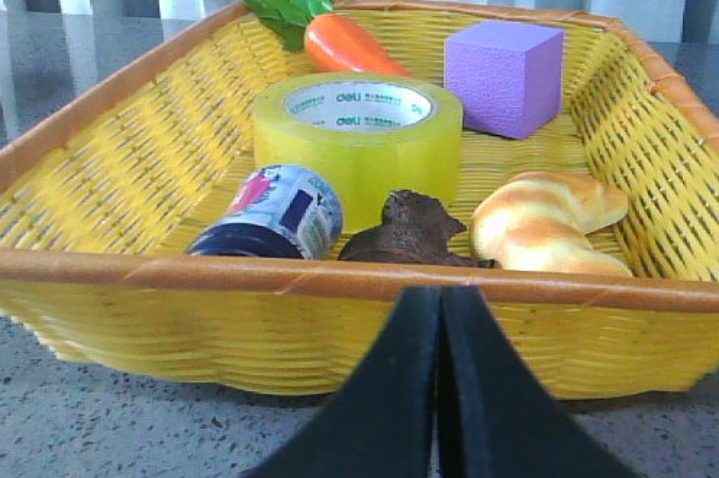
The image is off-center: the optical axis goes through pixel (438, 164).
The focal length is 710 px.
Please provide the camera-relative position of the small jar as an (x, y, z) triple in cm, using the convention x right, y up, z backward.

(-5.9, -1.9, -27.4)

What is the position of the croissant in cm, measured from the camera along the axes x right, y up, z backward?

(3.9, -2.6, -30.0)

